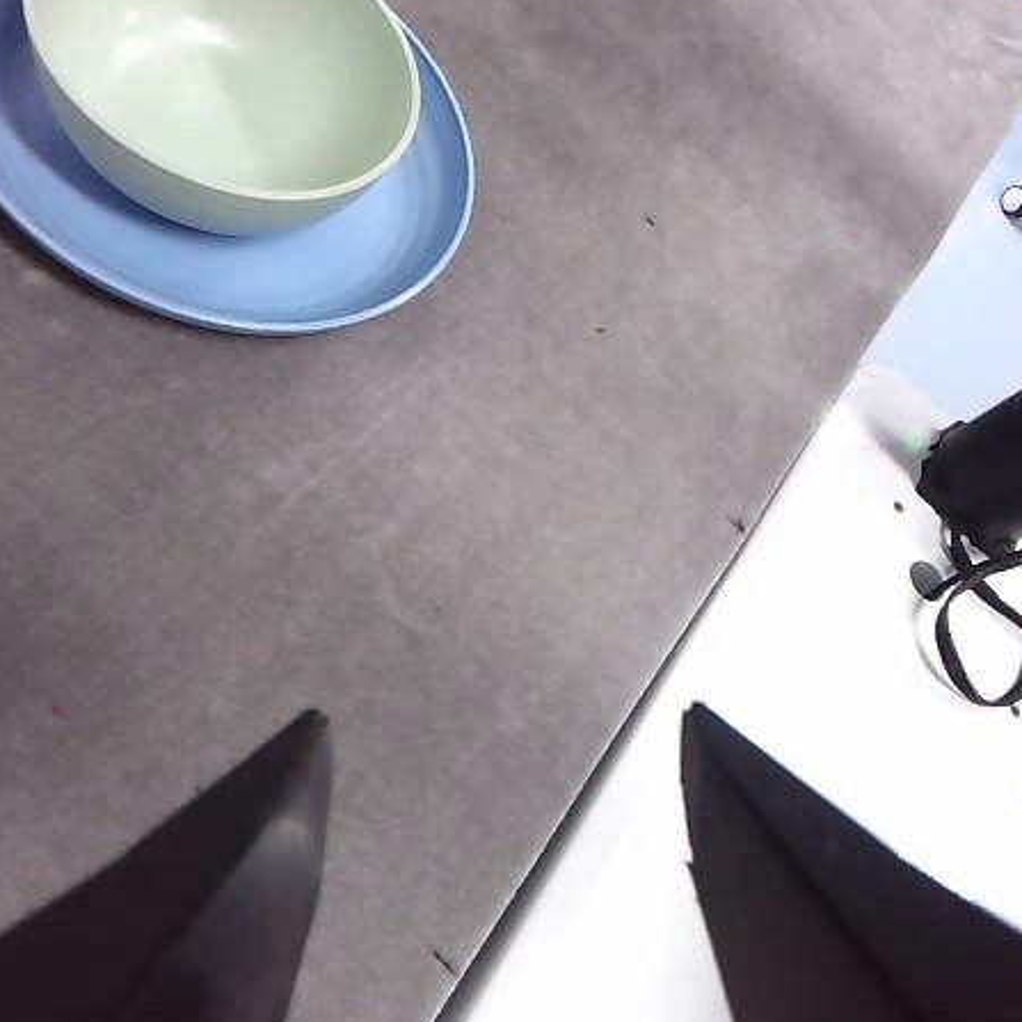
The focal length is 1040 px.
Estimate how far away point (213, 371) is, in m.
0.374
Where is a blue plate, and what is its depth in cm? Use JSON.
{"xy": [337, 270], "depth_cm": 41.2}
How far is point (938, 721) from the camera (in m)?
0.458
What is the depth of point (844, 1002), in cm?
7.6
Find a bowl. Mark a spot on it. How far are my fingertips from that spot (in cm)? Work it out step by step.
Where the fingertips would meet: at (517, 737), depth ~ 12.3 cm
Bowl: at (229, 76), depth ~ 43.0 cm
Ahead = object depth - fingertip depth = 43.0 - 12.3 = 30.7 cm
Right of the fingertips ~ -11.6 cm
Down from the fingertips ~ -20.0 cm
Distance = sqrt(ahead**2 + right**2 + down**2) = sqrt(30.7**2 + (-11.6)**2 + (-20.0)**2) = 38.4 cm
